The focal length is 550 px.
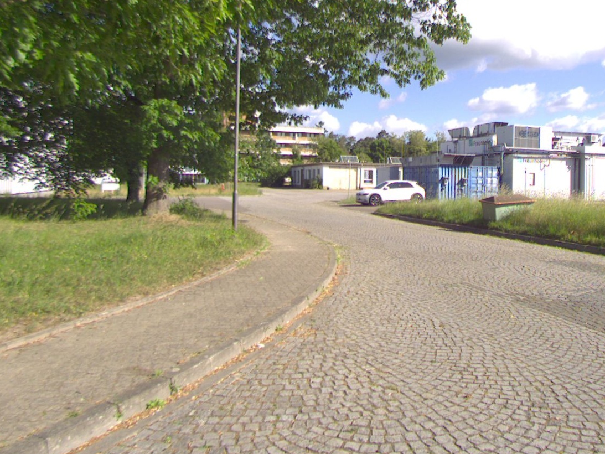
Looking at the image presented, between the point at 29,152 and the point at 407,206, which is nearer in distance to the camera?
the point at 29,152

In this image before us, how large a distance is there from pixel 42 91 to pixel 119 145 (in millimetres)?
11654

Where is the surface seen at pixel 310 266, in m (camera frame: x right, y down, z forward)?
(0.15, 0.63, 9.31)

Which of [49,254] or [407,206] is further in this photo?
[407,206]

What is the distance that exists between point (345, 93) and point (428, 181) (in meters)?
20.2

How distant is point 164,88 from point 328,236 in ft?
19.9

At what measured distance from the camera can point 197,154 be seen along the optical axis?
20.0 m

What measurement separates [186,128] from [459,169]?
24753mm

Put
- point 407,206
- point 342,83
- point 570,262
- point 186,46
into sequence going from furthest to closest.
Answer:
1. point 407,206
2. point 342,83
3. point 570,262
4. point 186,46

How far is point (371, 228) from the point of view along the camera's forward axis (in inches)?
699

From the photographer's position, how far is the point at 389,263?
10.3m

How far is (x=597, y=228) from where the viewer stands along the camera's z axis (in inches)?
542

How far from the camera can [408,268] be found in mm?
9565

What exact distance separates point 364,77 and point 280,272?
1185cm

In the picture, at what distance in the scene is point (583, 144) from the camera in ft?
125

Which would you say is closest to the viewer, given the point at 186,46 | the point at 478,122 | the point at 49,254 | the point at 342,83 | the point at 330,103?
the point at 186,46

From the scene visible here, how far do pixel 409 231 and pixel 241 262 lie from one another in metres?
8.04

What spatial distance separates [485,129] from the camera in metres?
41.7

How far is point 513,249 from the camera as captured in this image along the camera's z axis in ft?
39.0

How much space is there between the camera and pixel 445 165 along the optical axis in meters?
35.9

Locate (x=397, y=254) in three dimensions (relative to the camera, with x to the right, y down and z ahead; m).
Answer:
(2.01, 0.57, 11.41)

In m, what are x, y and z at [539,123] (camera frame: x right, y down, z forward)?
(17.09, -7.14, 37.54)

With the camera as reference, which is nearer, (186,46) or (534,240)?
(186,46)
